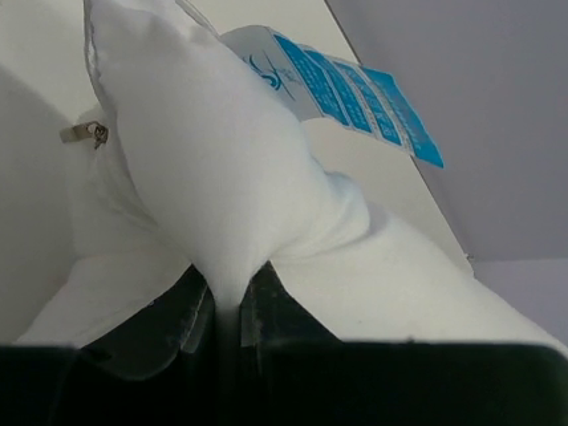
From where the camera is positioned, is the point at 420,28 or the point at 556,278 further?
the point at 556,278

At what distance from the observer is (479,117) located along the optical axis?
69.9cm

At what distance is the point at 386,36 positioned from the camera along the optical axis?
1.965 ft

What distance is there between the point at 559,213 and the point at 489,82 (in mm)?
354

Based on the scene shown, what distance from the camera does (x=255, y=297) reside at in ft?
0.34

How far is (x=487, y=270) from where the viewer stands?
1109 millimetres

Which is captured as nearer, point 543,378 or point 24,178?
point 543,378

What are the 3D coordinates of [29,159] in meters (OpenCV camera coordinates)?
(-0.114, -0.024, 0.225)

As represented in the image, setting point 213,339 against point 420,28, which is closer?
point 213,339

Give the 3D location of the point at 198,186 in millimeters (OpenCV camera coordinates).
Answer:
(-22, -7, 134)

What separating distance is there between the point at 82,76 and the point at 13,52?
0.04m

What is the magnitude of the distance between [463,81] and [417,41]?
88 mm

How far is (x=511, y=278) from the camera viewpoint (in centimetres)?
107.9

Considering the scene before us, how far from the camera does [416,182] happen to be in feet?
2.50

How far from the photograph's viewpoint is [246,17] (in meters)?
0.40

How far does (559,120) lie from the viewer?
0.68m

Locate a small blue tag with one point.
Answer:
(347, 92)

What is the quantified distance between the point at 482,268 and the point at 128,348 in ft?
3.71
